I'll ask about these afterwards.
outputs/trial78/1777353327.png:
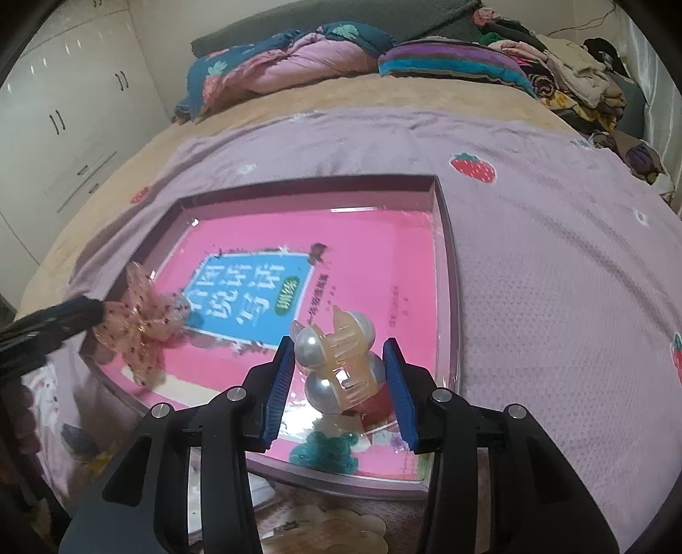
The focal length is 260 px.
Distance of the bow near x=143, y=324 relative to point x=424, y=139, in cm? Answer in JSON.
{"result_cm": 40.6}

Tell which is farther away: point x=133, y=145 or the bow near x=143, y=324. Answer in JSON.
{"result": "point x=133, y=145"}

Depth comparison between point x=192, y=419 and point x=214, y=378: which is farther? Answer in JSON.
{"result": "point x=214, y=378"}

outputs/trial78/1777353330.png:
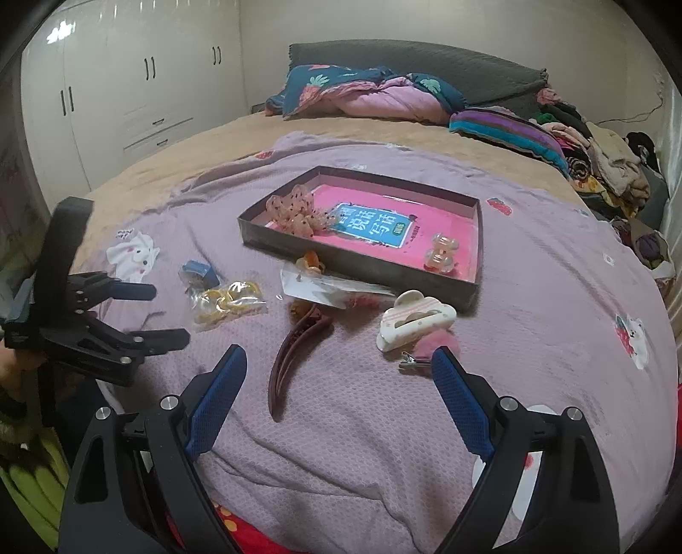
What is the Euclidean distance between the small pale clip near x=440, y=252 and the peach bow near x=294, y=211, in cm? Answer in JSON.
{"result_cm": 20.5}

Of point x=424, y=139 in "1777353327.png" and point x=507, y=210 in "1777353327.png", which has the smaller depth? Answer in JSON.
{"result": "point x=507, y=210 in \"1777353327.png\""}

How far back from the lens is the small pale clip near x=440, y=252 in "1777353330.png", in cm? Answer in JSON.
{"result_cm": 28.6}

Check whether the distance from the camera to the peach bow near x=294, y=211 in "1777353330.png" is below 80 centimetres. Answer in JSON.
{"result": true}

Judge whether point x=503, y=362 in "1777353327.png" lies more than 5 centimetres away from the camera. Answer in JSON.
{"result": true}

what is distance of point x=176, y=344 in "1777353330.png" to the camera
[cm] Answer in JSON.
{"result_cm": 17.1}

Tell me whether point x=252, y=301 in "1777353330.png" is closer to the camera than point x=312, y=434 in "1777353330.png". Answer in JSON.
{"result": false}

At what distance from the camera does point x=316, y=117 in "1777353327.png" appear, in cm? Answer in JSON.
{"result_cm": 44.3}

